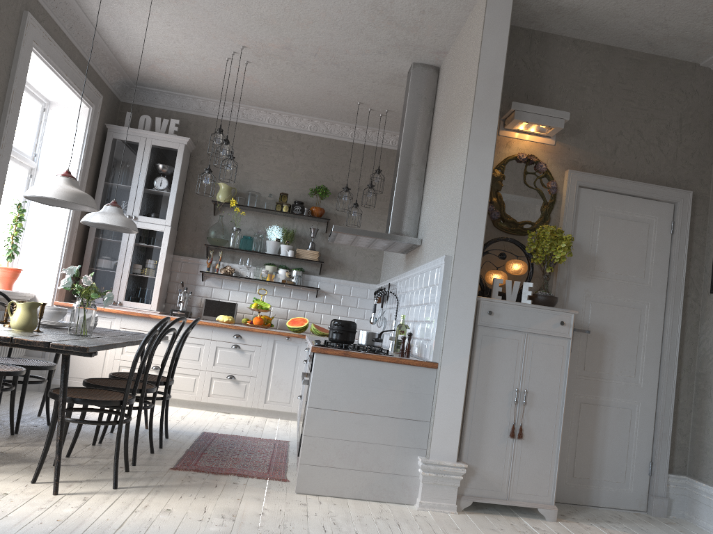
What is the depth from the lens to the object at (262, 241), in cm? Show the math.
Edges: (262, 229), (261, 252)
Physical span parallel to the image plane ≈ 26.1 cm
Span in the image = √((262 - 261)² + (252 - 229)²) = 23 px
Focal length ≈ 620 px
Depth = focal length × physical span / span in the image = 620 × 26.1 / 23 = 703.6 cm
